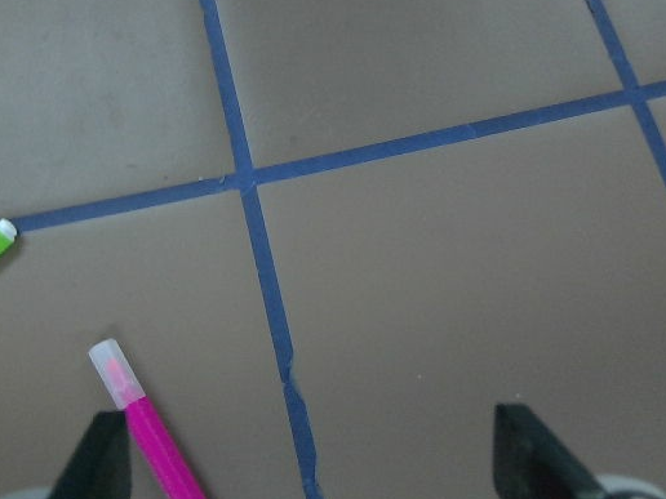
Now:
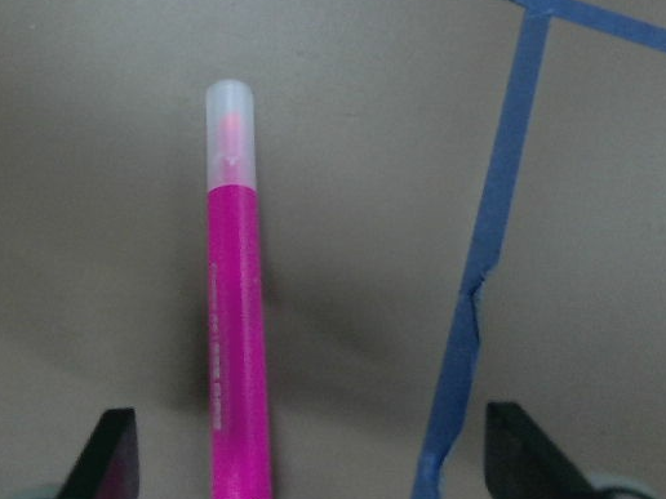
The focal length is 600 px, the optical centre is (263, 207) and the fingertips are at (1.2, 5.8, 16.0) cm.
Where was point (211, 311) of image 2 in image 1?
[159, 484]
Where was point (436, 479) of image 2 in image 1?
[316, 489]
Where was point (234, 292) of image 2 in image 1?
[165, 468]
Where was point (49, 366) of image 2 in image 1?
out of view
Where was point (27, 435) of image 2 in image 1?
out of view
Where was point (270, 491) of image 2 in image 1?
out of view
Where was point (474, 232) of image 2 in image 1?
[273, 343]
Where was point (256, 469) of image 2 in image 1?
out of view
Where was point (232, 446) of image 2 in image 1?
out of view
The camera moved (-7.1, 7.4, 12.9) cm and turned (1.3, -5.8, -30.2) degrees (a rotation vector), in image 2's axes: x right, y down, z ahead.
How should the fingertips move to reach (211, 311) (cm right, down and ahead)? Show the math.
Same point in image 1: (159, 484)
Lens distortion: small
Corrected for the turn = (159, 484) rotated by (-1.3, 5.8, 30.2) degrees = (91, 420)
Parallax in x = 91 - 211 = -120 px
Pixels from centre = 91 - 263 = -172 px
Depth = (focal length · move right - pixels from centre · move ahead) / parallax = (600 · (-7.1) - (-172) · 12.9) / (-120) = (-4260 - (-2218.8)) / (-120) = -2041.2 / (-120) = 17.0 cm
Right of the camera = (x - centre x) · depth / focal length = (211 - 263) · 17.0 / 600 = -1.5 cm
Down from the camera = (y - centre y) · depth / focal length = (311 - 207) · 17.0 / 600 = 2.9 cm
Offset = (right, down, depth) - fingertips = (-1.5, 2.9, 17.0) - (1.2, 5.8, 16.0) = (-2.7, -2.9, 1.0) cm
Between the fingers? no
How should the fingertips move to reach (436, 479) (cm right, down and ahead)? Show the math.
Same point in image 1: (316, 489)
Lens distortion: small
Corrected for the turn = (316, 489) rotated by (-1.3, 5.8, 30.2) degrees = (220, 510)
Parallax in x = 220 - 436 = -216 px
Pixels from centre = 220 - 263 = -43 px
Depth = (focal length · move right - pixels from centre · move ahead) / parallax = (600 · (-7.1) - (-43) · 12.9) / (-216) = (-4260 - (-554.7)) / (-216) = -3705.3 / (-216) = 17.2 cm
Right of the camera = (x - centre x) · depth / focal length = (436 - 263) · 17.2 / 600 = 5.0 cm
Down from the camera = (y - centre y) · depth / focal length = (479 - 207) · 17.2 / 600 = 7.8 cm
Offset = (right, down, depth) - fingertips = (5.0, 7.8, 17.2) - (1.2, 5.8, 16.0) = (3.8, 2.0, 1.2) cm
Between the fingers? no
